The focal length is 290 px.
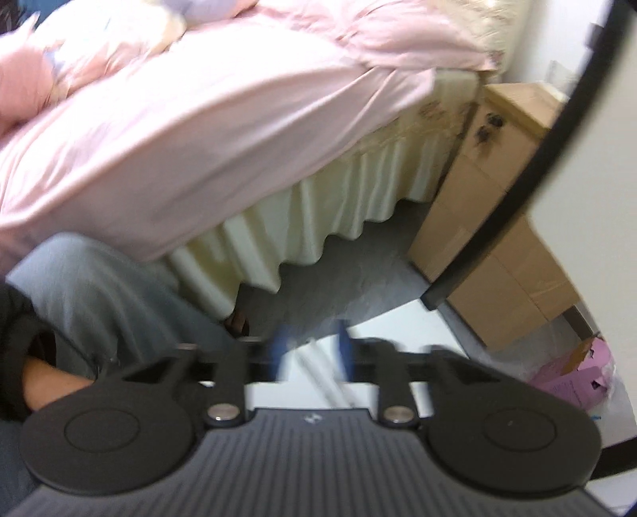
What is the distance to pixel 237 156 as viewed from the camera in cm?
38.1

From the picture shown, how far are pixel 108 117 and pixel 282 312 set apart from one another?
623 millimetres

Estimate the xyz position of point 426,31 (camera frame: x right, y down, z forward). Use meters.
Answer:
(0.232, -0.451, 0.435)

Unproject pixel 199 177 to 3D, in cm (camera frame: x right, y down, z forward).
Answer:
(-14.9, -10.5, 37.0)

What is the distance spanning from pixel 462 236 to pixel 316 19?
60.4 centimetres

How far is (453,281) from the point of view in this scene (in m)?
0.32

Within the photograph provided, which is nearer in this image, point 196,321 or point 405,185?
point 196,321

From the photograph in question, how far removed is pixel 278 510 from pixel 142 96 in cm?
44.8

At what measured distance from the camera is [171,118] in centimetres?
30.3

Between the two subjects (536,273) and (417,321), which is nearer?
(417,321)

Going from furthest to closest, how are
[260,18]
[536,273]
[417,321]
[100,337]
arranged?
[260,18]
[536,273]
[417,321]
[100,337]

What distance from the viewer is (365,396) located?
29.8cm

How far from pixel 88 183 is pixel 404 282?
80.4 centimetres

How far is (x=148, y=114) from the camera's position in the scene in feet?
0.99

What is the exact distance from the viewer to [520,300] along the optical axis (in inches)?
21.46

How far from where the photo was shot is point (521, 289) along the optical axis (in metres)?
0.54

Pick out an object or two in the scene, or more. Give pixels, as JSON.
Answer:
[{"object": "blurred lace", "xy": [318, 377]}]

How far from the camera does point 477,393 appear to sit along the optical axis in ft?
0.18
